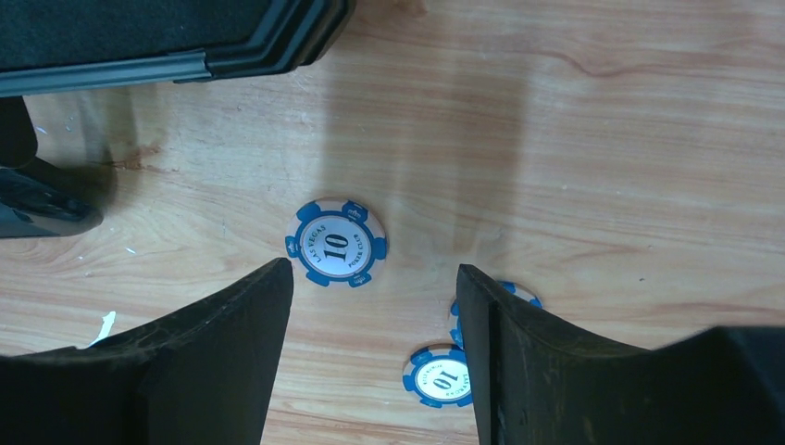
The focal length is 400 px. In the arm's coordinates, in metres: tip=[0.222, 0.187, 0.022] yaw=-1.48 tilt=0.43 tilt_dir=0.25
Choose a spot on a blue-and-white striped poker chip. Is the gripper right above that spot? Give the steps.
Blue-and-white striped poker chip: pixel (336, 238)
Going straight down, the gripper lands at: (375, 255)
Error right in the picture ≈ -0.015 m
Error up in the picture ≈ 0.007 m
Picture right, in the arm's axes = (cos(yaw), sin(yaw)) = (cos(-1.48), sin(-1.48)) = (0.091, -0.996)
Picture up, in the arm's axes = (-sin(yaw), cos(yaw)) = (0.996, 0.091)
Move = error right × picture right + error up × picture up = -0.015 × (0.091, -0.996) + 0.007 × (0.996, 0.091) = (0.006, 0.016) m
New position = tip + move = (0.222, 0.187) + (0.006, 0.016) = (0.228, 0.203) m
Distance to move = √(0.006² + 0.016²) = 0.017 m
Lined up (within 0.02 m)? 0.017 < 0.02, so yes
